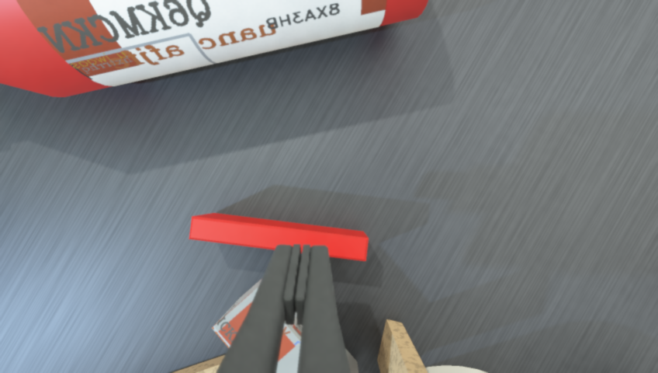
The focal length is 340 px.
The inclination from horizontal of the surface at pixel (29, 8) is 42 degrees.
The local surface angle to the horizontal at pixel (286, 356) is 0 degrees.
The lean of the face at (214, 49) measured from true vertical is 5 degrees.
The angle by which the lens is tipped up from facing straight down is 2 degrees.
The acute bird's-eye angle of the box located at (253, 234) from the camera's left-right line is 7 degrees.
